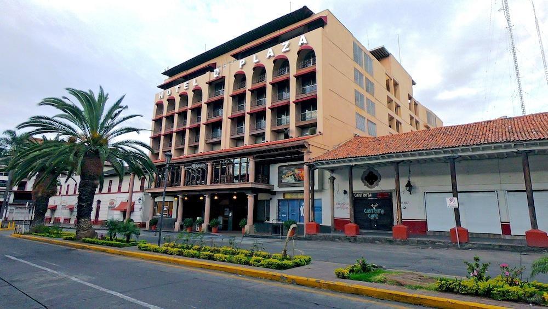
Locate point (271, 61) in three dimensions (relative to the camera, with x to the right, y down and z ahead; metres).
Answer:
(-0.26, -9.85, 31.83)

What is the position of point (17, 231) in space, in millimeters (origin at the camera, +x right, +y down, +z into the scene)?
(-22652, 6808, 26547)

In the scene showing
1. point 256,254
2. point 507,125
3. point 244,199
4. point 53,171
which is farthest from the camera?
point 244,199

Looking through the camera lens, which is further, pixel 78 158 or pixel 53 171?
pixel 53 171

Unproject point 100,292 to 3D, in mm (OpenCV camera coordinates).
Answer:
(-4044, 3213, 7000)

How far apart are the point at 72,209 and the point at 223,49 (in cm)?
3586

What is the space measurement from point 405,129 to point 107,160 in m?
38.9

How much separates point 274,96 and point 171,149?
1851 centimetres

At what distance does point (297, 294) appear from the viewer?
6934 mm

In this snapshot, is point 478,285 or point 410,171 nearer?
point 478,285

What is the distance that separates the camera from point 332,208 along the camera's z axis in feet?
77.7

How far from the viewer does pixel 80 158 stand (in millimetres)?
17438

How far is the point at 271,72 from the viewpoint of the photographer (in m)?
31.5

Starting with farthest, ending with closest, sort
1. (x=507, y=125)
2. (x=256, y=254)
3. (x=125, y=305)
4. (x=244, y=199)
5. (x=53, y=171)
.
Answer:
(x=244, y=199), (x=53, y=171), (x=507, y=125), (x=256, y=254), (x=125, y=305)

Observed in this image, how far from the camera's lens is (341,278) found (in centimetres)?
789

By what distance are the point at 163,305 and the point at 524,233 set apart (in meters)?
20.4

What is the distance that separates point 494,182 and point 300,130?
53.0 feet

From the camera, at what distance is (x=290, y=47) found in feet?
100

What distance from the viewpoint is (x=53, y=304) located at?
614 cm

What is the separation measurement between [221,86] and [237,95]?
533cm

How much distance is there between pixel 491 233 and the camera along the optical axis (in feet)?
60.4

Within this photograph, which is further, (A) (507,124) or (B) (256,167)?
(B) (256,167)

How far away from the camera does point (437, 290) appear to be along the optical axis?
654cm
